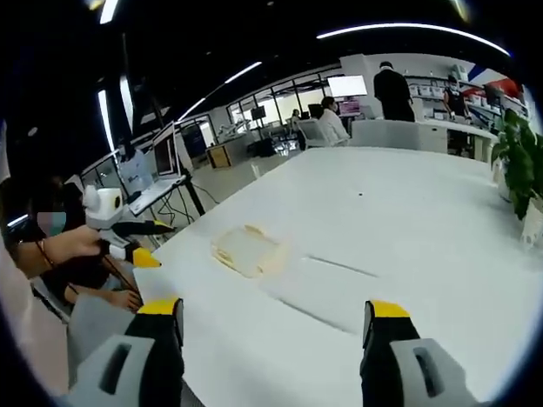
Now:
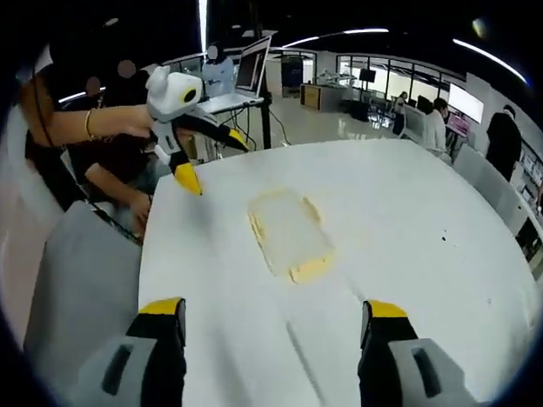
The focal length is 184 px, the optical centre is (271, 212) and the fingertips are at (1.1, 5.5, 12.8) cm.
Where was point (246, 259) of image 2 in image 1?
[227, 279]
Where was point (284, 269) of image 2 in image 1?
[254, 270]
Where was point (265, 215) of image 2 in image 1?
[227, 248]
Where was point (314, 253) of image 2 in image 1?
[268, 252]
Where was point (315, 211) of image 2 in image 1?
[257, 230]
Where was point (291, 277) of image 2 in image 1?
[262, 272]
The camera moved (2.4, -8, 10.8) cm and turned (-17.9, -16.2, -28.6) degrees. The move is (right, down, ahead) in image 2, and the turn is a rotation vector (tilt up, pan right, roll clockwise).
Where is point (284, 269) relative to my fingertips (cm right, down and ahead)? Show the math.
In image 1: (254, 270)
Lens distortion: small
Corrected for the turn = (254, 270) rotated by (17.9, 16.2, 28.6) degrees = (293, 211)
Shift in y = 211 - 269 = -58 px
Pixels from centre = 211 - 212 = -1 px
Depth = (focal length * move down - pixels from centre * move ahead) / shift = (184 * (-8) - (-1) * 10.8) / (-58) = (-1472 - (-10.8)) / (-58) = -1461.2 / (-58) = 25.2 cm
Right of the camera: about 1.8 cm
Down from the camera: about 8.0 cm
Offset = (right, down, depth) - fingertips = (1.8, 8.0, 25.2) - (1.1, 5.5, 12.8) = (0.7, 2.5, 12.4) cm
Would closing now pinch that exact spot? no
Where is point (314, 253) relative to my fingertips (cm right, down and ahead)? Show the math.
In image 1: (268, 252)
Lens distortion: small
Corrected for the turn = (268, 252) rotated by (17.9, 16.2, 28.6) degrees = (314, 203)
Shift in y = 203 - 253 = -50 px
Pixels from centre = 203 - 212 = -9 px
Depth = (focal length * move down - pixels from centre * move ahead) / shift = (184 * (-8) - (-9) * 10.8) / (-50) = (-1472 - (-97.2)) / (-50) = -1374.8 / (-50) = 27.5 cm
Right of the camera: about 6.6 cm
Down from the camera: about 6.3 cm
Offset = (right, down, depth) - fingertips = (6.6, 6.3, 27.5) - (1.1, 5.5, 12.8) = (5.5, 0.8, 14.7) cm
Would closing now pinch that exact spot? no
